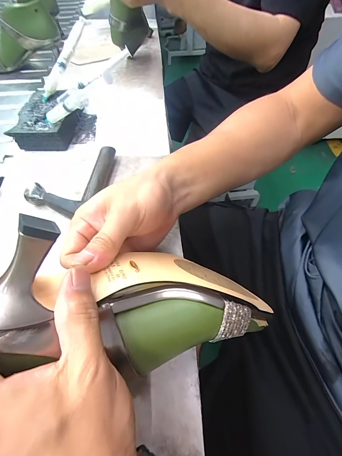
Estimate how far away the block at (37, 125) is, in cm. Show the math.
Edges: (59, 92), (20, 148)
True size ~ 11.8 cm
Apparent size = sqrt((59 - 20)**2 + (148 - 92)**2) = 68 px
Focal length ~ 230 px
Depth = focal length * true size / apparent size = 230 * 11.8 / 68 = 39.9 cm
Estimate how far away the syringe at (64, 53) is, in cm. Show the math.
Edges: (82, 16), (44, 98)
True size ~ 15.5 cm
Apparent size = sqrt((82 - 44)**2 + (98 - 16)**2) = 90 px
Depth = focal length * true size / apparent size = 230 * 15.5 / 90 = 39.6 cm
